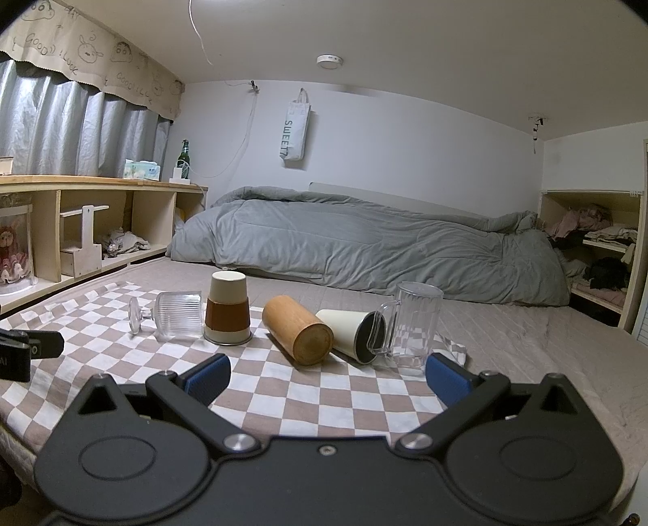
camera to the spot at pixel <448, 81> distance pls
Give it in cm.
111.9 centimetres
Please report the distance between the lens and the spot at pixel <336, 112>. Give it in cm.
141.2 centimetres
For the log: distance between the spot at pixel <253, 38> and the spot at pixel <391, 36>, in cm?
56.6 centimetres
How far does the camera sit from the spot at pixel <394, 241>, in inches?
50.5 inches
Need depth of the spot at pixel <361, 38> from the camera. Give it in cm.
89.7 centimetres
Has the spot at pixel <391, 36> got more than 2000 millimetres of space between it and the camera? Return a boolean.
False
